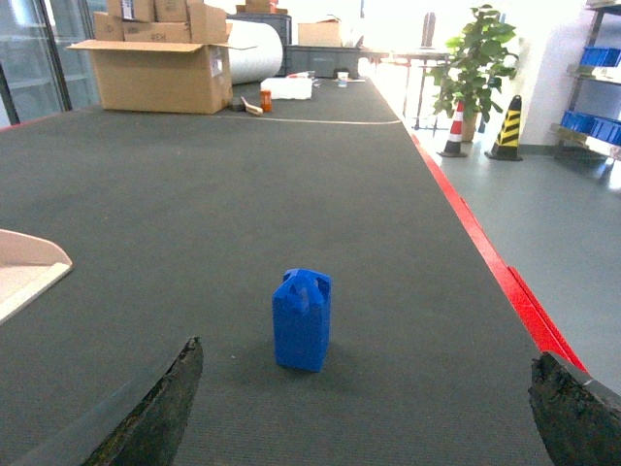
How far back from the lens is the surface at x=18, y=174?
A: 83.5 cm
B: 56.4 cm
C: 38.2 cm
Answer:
A: 83.5 cm
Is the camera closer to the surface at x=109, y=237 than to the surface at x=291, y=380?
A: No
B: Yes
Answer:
A: No
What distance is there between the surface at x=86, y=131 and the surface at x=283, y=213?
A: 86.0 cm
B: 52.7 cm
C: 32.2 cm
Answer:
A: 86.0 cm
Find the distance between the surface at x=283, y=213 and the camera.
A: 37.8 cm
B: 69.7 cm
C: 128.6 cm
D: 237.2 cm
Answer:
B: 69.7 cm
